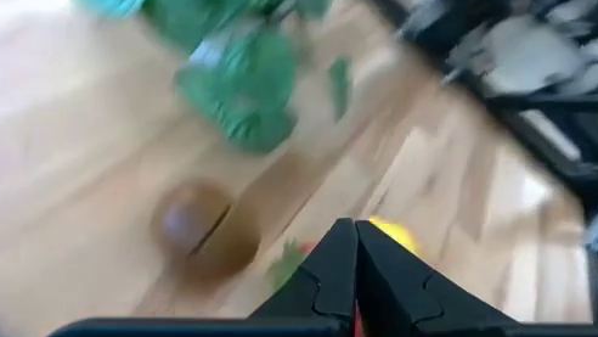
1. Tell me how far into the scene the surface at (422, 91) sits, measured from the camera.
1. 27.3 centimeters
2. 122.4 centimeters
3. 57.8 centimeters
3.
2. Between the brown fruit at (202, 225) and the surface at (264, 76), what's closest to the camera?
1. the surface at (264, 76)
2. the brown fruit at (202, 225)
2.
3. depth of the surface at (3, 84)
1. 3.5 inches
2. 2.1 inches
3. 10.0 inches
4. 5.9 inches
3.
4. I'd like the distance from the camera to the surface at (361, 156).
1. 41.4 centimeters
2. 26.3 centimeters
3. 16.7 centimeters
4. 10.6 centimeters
1.
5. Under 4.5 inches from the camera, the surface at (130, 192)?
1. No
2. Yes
1.
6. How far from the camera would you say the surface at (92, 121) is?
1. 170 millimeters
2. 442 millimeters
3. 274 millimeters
3.
